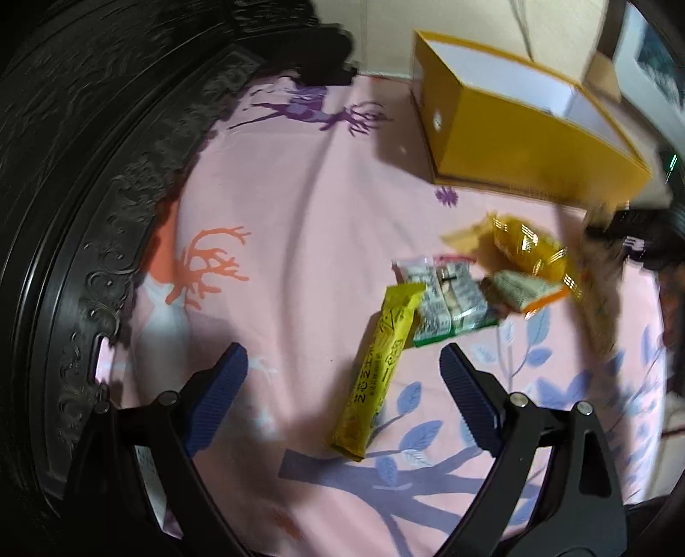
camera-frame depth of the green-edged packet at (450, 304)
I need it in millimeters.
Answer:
Maybe 188 millimetres.
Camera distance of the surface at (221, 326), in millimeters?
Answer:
Approximately 185 millimetres.
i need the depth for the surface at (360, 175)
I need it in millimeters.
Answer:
Looks like 268 millimetres.
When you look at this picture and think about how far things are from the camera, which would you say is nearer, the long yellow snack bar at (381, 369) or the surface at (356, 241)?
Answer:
The long yellow snack bar at (381, 369), by the look of it.
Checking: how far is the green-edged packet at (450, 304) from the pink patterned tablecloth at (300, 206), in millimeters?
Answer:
About 165 millimetres.
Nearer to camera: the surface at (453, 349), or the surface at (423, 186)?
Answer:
The surface at (453, 349) is in front.
